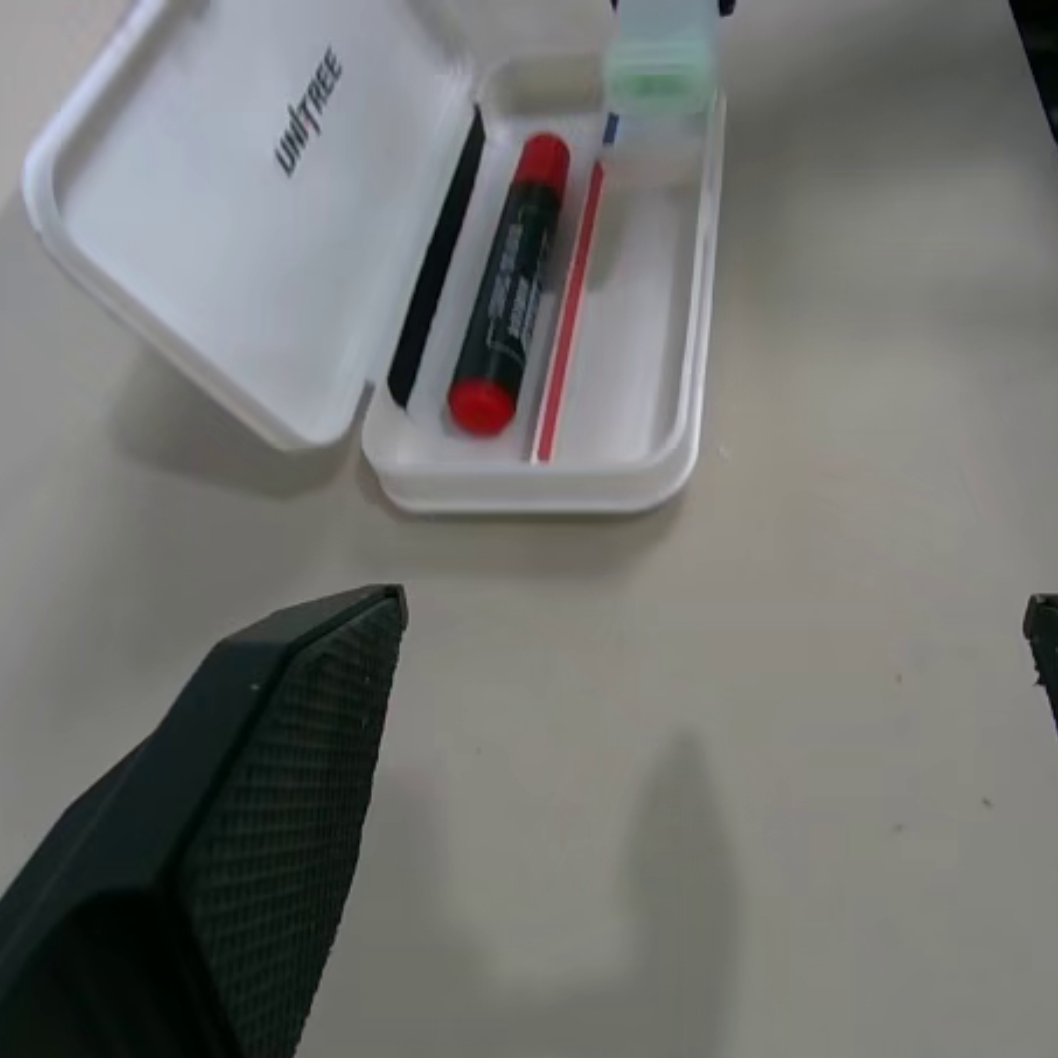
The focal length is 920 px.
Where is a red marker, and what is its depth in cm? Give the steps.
Location: (507, 281)
Edges: (484, 277), (541, 291)
Span in the image = sqrt((541 - 484)^2 + (291 - 277)^2) = 59 px
Actual span ≈ 1.6 cm
Distance from the camera = focal length * actual span / span in the image = 920 * 1.6 / 59 = 24.9 cm
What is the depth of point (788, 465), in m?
0.23
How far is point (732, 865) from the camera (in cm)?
18.2
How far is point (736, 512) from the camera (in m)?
0.23
